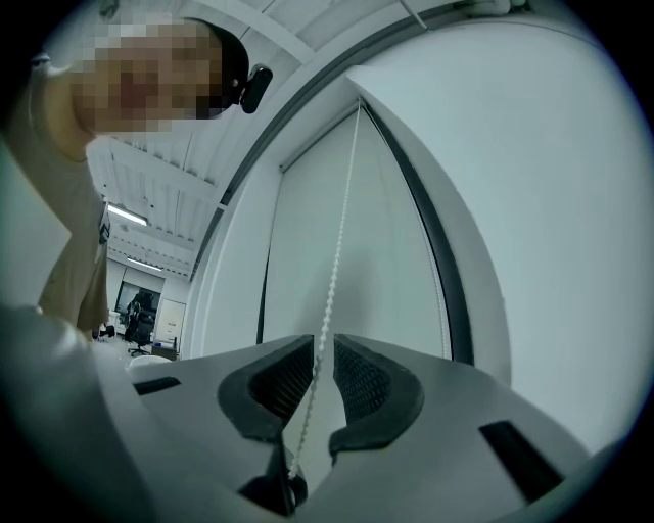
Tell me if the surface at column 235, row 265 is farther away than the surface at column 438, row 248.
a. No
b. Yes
b.
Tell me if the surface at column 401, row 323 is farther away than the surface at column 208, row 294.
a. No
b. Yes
a.
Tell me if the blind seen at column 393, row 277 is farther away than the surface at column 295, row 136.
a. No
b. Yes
a.
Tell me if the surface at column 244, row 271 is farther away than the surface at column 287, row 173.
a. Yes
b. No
b.
